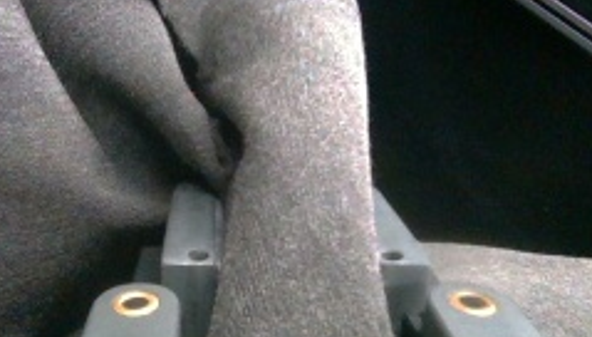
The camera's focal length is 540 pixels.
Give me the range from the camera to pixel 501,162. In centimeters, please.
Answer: 124.9 cm
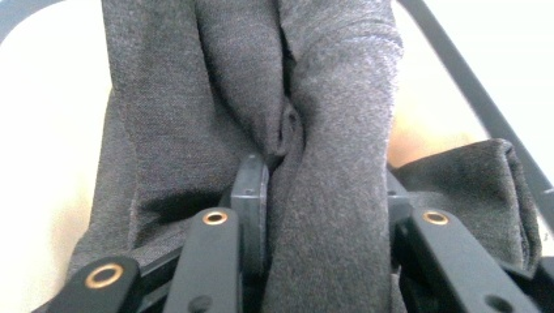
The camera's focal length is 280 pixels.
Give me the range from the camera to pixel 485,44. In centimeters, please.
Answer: 26.0 cm
